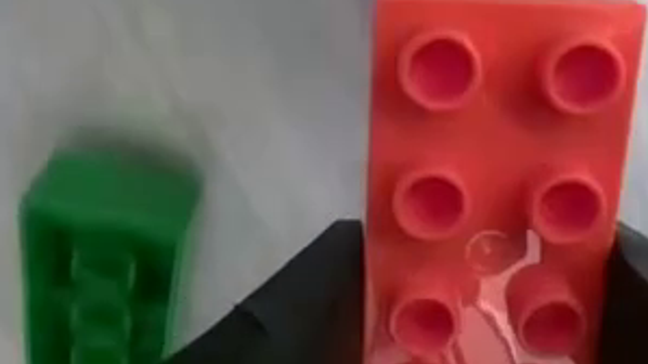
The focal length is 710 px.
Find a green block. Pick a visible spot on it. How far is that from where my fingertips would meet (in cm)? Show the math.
Where the fingertips would meet: pixel (462, 256), depth: about 10.9 cm
Green block: pixel (105, 271), depth: about 14.8 cm
Forward = object depth - fingertip depth = 14.8 - 10.9 = 3.9 cm
Right of the fingertips: about -7.2 cm
Down from the fingertips: about 1.0 cm
Total distance = sqrt(forward^2 + right^2 + down^2) = sqrt(3.9^2 + (-7.2)^2 + 1.0^2) = 8.2 cm
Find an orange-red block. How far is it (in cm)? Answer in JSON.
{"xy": [499, 211], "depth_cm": 8.6}
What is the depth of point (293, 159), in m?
0.158
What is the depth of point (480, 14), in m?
0.079
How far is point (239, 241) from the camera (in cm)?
17.2
